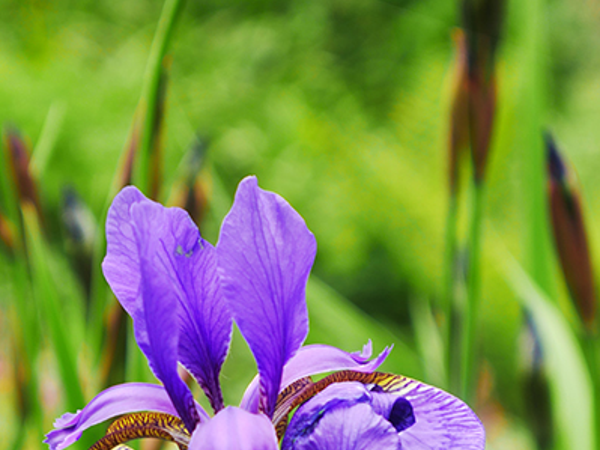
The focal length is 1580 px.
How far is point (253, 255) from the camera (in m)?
0.281
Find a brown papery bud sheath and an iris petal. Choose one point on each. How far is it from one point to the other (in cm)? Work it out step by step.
Brown papery bud sheath: pixel (570, 235), depth ≈ 40.9 cm
Iris petal: pixel (265, 280), depth ≈ 28.2 cm
Offset across the image ≈ 9.1 cm
Depth offset = 40.9 - 28.2 = 12.7 cm
Straight-line distance = sqrt(offset across the image^2 + depth offset^2) = sqrt(9.1^2 + 12.7^2) = 15.6 cm
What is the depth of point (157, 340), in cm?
28.0
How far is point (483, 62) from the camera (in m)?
0.410
